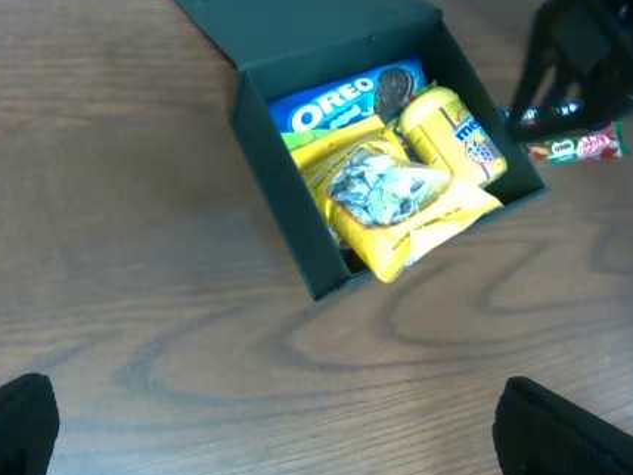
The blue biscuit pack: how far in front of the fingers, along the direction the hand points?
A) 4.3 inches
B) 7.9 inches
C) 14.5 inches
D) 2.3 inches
C
